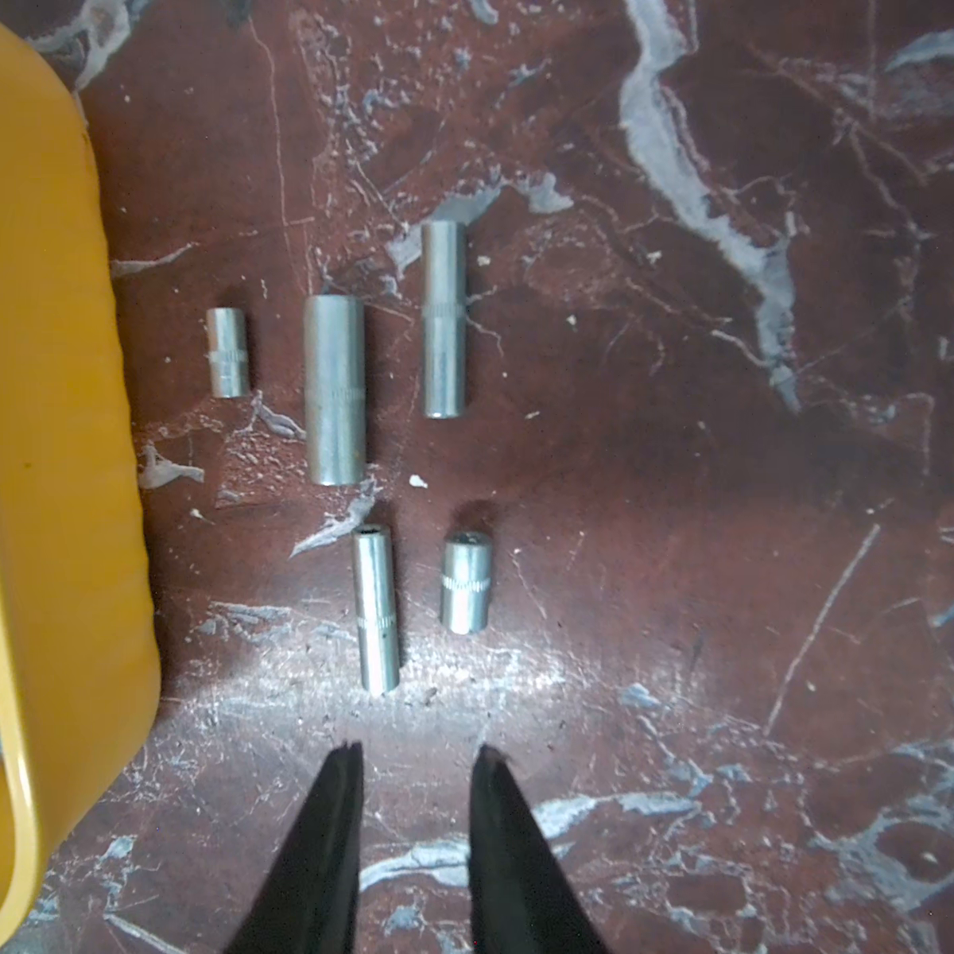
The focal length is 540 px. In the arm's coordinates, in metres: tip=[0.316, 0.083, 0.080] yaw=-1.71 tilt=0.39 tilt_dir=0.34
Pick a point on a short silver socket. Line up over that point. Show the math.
Short silver socket: at (467, 548)
Spot straight below the gripper: (453, 635)
Error right in the picture ≈ 0.004 m
Error up in the picture ≈ 0.024 m
Picture right, in the arm's axes = (cos(yaw), sin(yaw)) = (cos(-1.71), sin(-1.71)) = (-0.139, -0.990)
Picture up, in the arm's axes = (-sin(yaw), cos(yaw)) = (0.990, -0.139)
Move = error right · picture right + error up · picture up = 0.004 · (-0.139, -0.990) + 0.024 · (0.990, -0.139) = (0.023, -0.007) m
Goal = tip + move = (0.316, 0.083) + (0.023, -0.007) = (0.339, 0.076) m
Distance to move = √(0.023² + (-0.007)²) = 0.024 m
Lined up to begin with (within 0.02 m)? 0.024 ≥ 0.02, so no
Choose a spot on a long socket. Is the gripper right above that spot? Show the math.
Long socket: at (335, 316)
Spot straight below the gripper: (453, 635)
Error right in the picture ≈ -0.032 m
Error up in the picture ≈ 0.082 m
Picture right, in the arm's axes = (cos(yaw), sin(yaw)) = (cos(-1.71), sin(-1.71)) = (-0.139, -0.990)
Picture up, in the arm's axes = (-sin(yaw), cos(yaw)) = (0.990, -0.139)
Move = error right · picture right + error up · picture up = -0.032 · (-0.139, -0.990) + 0.082 · (0.990, -0.139) = (0.086, 0.020) m
Goal = tip + move = (0.316, 0.083) + (0.086, 0.020) = (0.402, 0.103) m
Distance to move = √(0.086² + 0.020²) = 0.088 m
Lined up (within 0.02 m)? 0.088 ≥ 0.02, so no
